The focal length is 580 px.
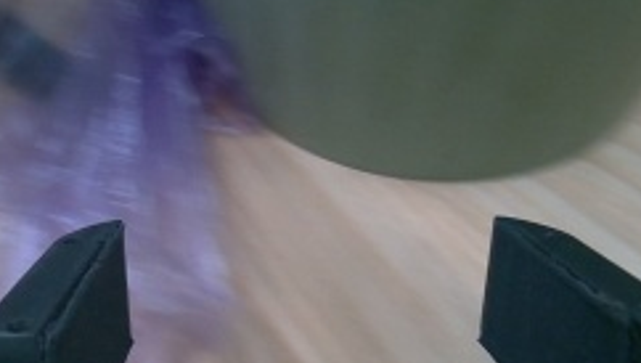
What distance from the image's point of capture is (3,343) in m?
0.059

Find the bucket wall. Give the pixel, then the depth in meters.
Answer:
(467, 30), 0.137 meters

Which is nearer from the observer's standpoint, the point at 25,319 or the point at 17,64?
the point at 25,319

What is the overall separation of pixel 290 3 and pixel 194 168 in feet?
0.207

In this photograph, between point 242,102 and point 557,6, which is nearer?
point 557,6

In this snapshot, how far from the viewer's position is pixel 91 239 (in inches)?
3.35

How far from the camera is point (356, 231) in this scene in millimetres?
170

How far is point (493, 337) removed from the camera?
3.93 inches

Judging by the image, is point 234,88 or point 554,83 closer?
point 554,83

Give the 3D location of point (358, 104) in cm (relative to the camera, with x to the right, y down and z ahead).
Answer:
(1.0, -2.1, 16.1)

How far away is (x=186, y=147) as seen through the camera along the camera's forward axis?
0.614ft

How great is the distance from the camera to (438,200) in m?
0.178

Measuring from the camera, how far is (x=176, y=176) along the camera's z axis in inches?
7.07

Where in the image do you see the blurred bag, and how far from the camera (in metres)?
(25, 173), 0.177 metres

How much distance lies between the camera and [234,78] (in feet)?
0.637

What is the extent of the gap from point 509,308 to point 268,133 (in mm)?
115

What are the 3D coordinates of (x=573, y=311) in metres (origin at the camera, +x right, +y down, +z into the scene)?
(0.033, 0.017, 0.079)

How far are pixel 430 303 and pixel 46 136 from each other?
13.3cm

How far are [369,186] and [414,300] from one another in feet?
0.130
